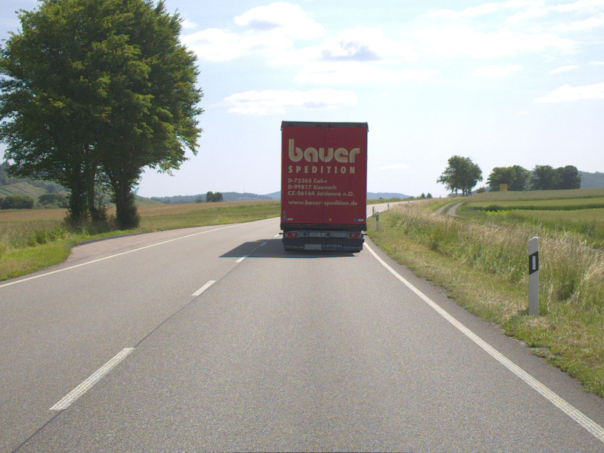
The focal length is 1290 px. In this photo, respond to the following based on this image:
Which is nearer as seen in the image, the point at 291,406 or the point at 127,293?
the point at 291,406

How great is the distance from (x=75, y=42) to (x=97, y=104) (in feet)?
12.6

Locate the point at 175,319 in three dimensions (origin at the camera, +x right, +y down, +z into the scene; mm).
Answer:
(-1666, 1217, 17043)

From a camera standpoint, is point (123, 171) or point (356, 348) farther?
point (123, 171)

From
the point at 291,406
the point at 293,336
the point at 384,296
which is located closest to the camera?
the point at 291,406

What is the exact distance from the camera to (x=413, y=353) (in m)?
13.4

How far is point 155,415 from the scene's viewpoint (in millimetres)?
9331

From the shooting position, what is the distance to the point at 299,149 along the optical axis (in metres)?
37.4

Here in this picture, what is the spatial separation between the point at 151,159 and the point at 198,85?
5.11 meters

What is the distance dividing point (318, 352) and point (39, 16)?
5423 cm

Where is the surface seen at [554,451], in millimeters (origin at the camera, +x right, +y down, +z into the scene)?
(1592, 1409, 8162)

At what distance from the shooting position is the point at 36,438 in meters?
8.41

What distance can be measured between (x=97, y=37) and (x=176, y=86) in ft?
15.9

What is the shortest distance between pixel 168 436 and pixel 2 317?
918cm

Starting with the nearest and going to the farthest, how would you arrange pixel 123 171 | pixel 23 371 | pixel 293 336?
pixel 23 371 → pixel 293 336 → pixel 123 171

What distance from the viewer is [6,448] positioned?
807 centimetres

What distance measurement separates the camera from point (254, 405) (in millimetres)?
9993

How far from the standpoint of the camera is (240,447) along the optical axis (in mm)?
8284

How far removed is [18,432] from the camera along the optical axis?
861 centimetres

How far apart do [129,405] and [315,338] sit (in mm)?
5241

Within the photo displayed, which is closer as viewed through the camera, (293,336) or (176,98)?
(293,336)

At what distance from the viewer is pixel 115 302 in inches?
783

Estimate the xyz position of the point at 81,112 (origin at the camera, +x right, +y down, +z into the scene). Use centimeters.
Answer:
(-1070, -549, 6277)
